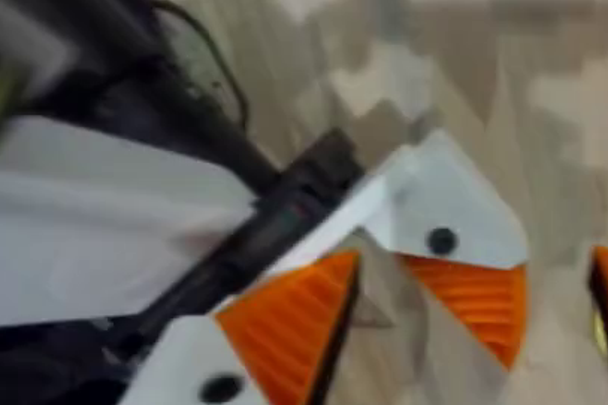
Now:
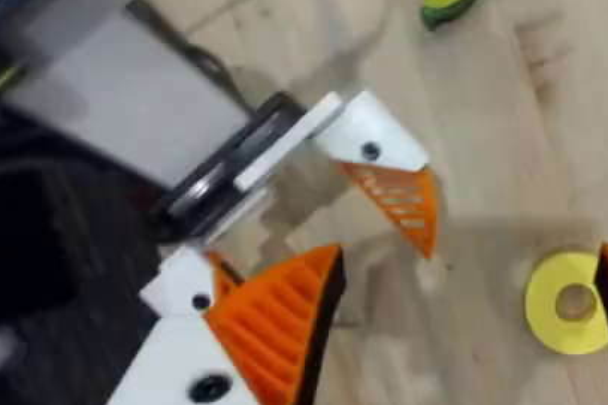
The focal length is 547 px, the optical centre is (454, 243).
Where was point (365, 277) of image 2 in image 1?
[400, 279]
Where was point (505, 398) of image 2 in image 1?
out of view
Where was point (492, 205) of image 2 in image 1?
[570, 194]
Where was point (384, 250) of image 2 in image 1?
hidden
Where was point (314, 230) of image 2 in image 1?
hidden
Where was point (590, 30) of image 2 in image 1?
out of view
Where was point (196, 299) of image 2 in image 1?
out of view
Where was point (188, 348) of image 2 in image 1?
on the gripper
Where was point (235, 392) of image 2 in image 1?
on the gripper
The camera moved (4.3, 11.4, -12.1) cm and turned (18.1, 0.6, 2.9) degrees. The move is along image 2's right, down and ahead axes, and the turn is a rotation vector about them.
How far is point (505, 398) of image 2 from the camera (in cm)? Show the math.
Same point in image 1: out of view, so can't triangulate
Estimated depth ≈ 49.2 cm
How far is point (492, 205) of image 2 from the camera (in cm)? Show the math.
Same point in image 1: (570, 194)
Lens distortion: small
Without the rotation = (570, 194) rotated by (-18.1, -0.6, -2.9) degrees = (568, 363)
Shift in y = 363 - 205 = 158 px
Pixels from centre = 363 - 243 = 120 px
Depth = (focal length × move down - pixels from centre × move ahead) / shift = (547 × 11.4 - 120 × (-12.1)) / 158 = (6235.8 - (-1452)) / 158 = 7687.8 / 158 = 48.7 cm
